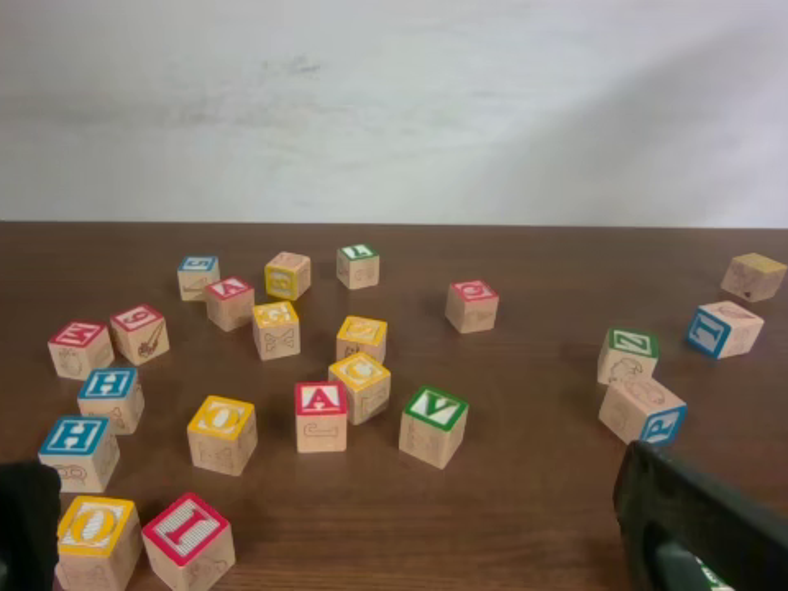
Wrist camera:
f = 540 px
Operator: After mirroring the image horizontally, which of the two has the smaller x coordinate, the cube located at column 723, row 327 or the yellow corner block located at column 96, row 517? Format: JSON
Robot: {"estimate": "the cube"}
Operator: To slide the cube located at column 723, row 327 away from the yellow corner block located at column 96, row 517, which way do I push it, right or left, from the camera's view? Format: JSON
Robot: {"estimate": "right"}
Operator: With depth measured from the camera, does `depth(the yellow corner block located at column 96, row 517) < depth(the cube located at column 723, row 327)` hold? Format: JSON
Robot: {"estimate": "yes"}
Operator: If you spun the picture half a turn, which of the cube located at column 723, row 327 or the yellow corner block located at column 96, row 517 would sit higher in the frame? Format: JSON
Robot: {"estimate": "the yellow corner block"}
